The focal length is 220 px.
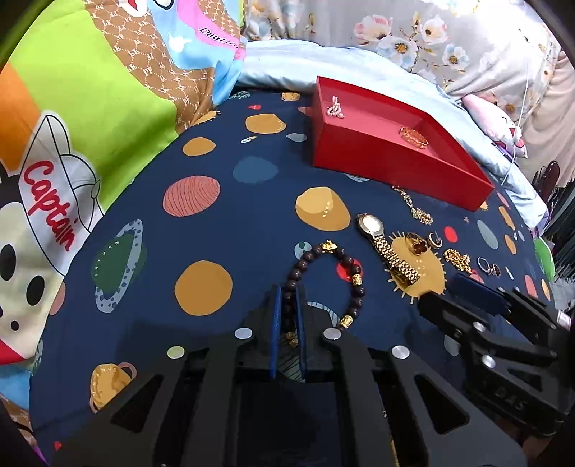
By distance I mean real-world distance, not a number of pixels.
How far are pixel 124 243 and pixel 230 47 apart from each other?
0.464m

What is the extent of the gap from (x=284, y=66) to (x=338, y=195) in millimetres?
381

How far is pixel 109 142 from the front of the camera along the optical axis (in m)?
0.131

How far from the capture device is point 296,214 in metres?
0.170

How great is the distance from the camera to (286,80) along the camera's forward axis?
1.103 ft

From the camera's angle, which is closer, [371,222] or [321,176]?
[371,222]

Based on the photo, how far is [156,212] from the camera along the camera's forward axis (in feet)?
0.495

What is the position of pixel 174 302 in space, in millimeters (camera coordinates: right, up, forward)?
(-67, -41, 113)

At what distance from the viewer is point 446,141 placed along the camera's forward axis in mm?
287

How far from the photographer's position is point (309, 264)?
14.5 cm

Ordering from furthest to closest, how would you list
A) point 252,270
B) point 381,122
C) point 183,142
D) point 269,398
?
point 381,122
point 183,142
point 252,270
point 269,398

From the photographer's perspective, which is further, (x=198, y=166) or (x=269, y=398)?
(x=198, y=166)

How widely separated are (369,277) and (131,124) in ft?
0.802

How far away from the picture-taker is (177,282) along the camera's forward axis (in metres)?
0.121

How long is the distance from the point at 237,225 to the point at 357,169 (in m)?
0.131

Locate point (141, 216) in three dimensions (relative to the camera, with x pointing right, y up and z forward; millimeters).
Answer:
(-115, 13, 146)

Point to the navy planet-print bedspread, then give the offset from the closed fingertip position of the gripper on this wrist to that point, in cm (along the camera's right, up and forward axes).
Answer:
(259,201), offset (-2.2, 6.0, 4.2)

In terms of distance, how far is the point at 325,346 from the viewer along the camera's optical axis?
7.5cm
